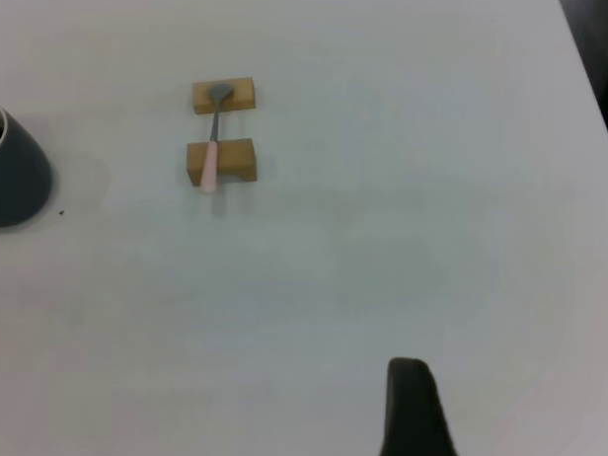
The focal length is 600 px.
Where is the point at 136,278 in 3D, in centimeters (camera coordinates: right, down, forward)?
(-14.5, 4.4, 52.1)

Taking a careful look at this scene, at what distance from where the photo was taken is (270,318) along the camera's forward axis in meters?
0.497

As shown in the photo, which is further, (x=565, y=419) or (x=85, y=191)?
(x=85, y=191)

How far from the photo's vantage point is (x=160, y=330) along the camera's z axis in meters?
0.496

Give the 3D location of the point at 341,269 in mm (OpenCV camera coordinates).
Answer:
(32, 36, 517)

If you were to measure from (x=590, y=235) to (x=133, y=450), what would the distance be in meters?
0.413

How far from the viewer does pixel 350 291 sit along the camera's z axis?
50.6 cm

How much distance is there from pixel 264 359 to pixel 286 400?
3.7cm

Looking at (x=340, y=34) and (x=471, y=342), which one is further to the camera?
(x=340, y=34)

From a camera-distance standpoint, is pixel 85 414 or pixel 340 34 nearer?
pixel 85 414

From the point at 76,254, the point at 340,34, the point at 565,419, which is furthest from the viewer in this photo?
the point at 340,34

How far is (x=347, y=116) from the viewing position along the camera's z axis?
60.0 cm

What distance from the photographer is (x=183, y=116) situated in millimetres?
609

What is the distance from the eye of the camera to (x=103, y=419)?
1.512 feet

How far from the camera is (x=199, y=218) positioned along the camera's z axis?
0.549 meters

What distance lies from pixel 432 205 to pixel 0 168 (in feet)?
1.216

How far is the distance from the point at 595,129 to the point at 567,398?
0.266 m

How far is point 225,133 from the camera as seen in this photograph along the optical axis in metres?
0.597

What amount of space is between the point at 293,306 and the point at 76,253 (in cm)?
20.2

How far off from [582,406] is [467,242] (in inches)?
6.11

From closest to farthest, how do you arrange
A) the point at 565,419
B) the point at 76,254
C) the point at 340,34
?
the point at 565,419 < the point at 76,254 < the point at 340,34

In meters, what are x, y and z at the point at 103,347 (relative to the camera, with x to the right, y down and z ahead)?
(-0.164, 0.098, 0.491)

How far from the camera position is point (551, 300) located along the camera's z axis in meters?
0.495
